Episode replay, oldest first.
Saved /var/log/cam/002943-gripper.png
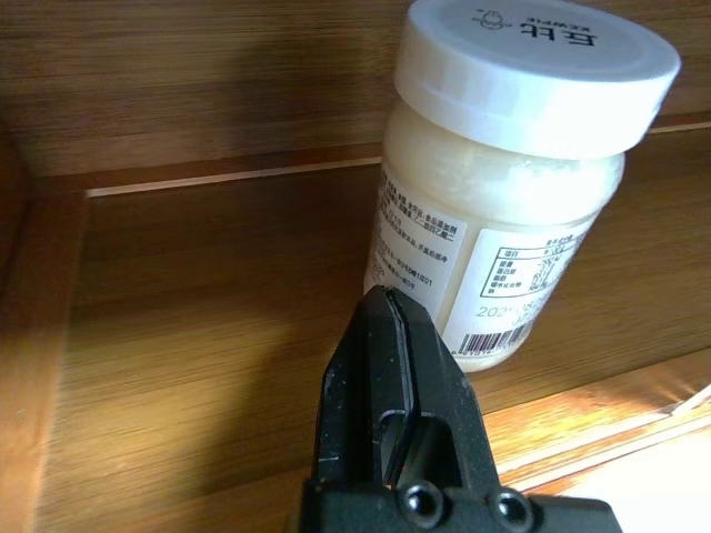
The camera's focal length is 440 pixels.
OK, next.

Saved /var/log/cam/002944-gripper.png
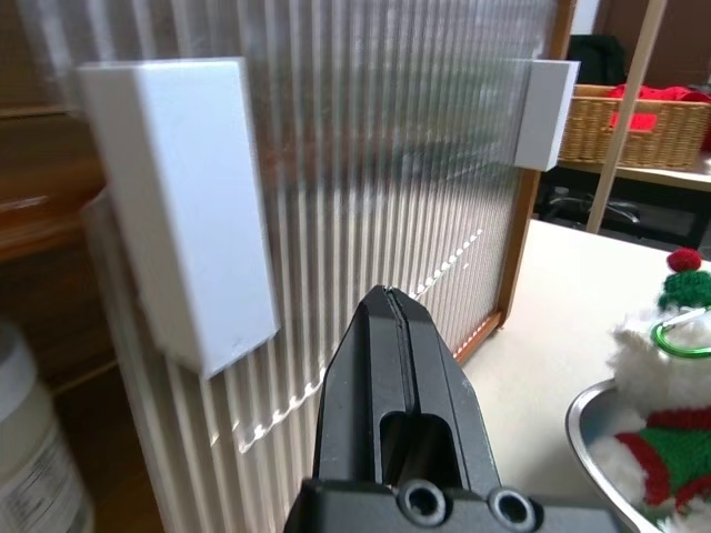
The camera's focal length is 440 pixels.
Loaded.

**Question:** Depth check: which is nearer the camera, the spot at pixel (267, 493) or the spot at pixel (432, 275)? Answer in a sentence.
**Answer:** Between the spot at pixel (267, 493) and the spot at pixel (432, 275), the one more in the foreground is the spot at pixel (267, 493).

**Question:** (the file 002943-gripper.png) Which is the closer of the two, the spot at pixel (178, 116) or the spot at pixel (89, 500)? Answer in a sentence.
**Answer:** In the comparison between the spot at pixel (178, 116) and the spot at pixel (89, 500), the closer to the camera is the spot at pixel (89, 500).

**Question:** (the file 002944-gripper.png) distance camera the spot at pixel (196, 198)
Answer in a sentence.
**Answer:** From where the picture was taken, the spot at pixel (196, 198) is about 8 cm away.

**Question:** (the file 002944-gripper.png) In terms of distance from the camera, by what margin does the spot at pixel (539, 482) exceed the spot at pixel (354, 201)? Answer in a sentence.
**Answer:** With the spot at pixel (354, 201) set to zero depth, the spot at pixel (539, 482) sits at 7 cm.

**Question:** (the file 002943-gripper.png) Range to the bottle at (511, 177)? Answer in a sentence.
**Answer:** The picture puts the bottle at (511, 177) at a depth of 9 cm.

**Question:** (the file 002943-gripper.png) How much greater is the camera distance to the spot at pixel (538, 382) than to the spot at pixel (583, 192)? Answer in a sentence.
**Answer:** Along the optical axis, the spot at pixel (538, 382) is offset behind the spot at pixel (583, 192) by 5 cm.

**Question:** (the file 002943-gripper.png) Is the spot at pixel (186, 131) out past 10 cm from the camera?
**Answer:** Yes.

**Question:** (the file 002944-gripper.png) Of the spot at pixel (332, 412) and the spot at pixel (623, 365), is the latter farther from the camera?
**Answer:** Yes.

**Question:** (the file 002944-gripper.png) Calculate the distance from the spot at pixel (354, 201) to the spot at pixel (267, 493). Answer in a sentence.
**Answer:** The spot at pixel (267, 493) lies at a distance from the spot at pixel (354, 201) of about 10 cm.

